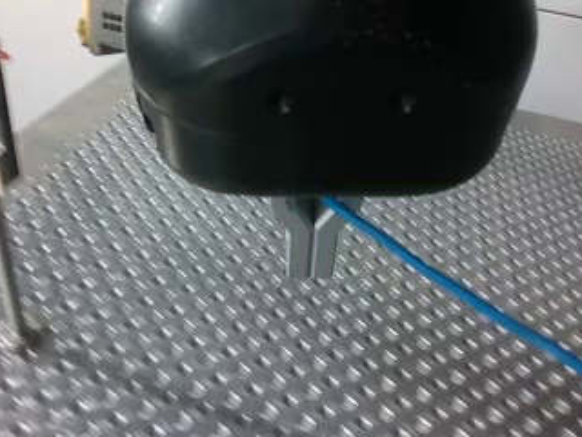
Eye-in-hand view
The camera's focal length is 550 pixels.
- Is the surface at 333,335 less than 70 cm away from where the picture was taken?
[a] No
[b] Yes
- b
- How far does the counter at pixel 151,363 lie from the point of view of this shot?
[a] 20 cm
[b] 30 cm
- b
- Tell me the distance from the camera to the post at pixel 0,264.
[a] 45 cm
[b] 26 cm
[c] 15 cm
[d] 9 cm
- b
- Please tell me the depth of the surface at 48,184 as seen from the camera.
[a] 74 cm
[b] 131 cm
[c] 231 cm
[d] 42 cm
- d
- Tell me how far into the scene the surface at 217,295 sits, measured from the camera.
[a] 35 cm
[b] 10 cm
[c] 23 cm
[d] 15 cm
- a
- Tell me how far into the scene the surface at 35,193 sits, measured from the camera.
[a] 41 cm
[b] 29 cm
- a
